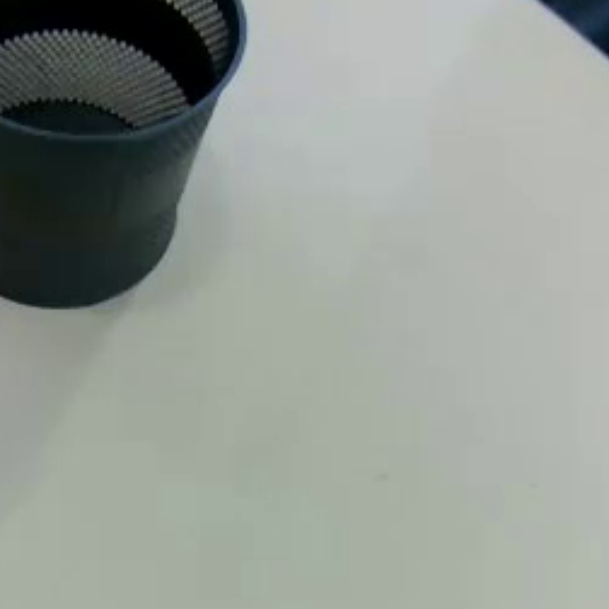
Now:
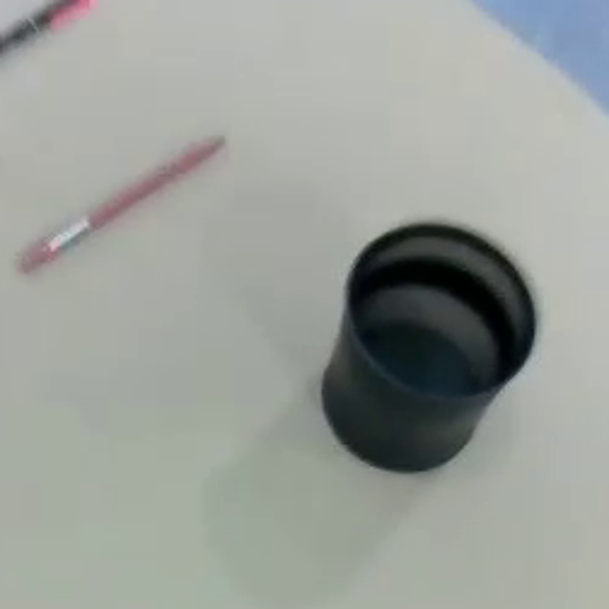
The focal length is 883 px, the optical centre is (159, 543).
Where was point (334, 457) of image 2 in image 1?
out of view
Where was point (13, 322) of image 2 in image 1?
out of view
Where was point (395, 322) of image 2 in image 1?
[34, 92]
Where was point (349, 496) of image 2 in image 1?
[5, 354]
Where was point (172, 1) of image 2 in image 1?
out of view
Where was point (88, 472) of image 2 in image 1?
out of view
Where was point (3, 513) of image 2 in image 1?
out of view
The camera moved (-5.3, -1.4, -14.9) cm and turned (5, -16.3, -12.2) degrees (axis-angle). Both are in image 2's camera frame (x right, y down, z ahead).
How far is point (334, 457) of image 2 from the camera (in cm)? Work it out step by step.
Match in image 1: out of view, so can't triangulate
Depth by eye ≈ 43.6 cm
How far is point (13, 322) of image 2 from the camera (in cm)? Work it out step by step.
Match in image 1: out of view, so can't triangulate
Depth by eye ≈ 46.7 cm
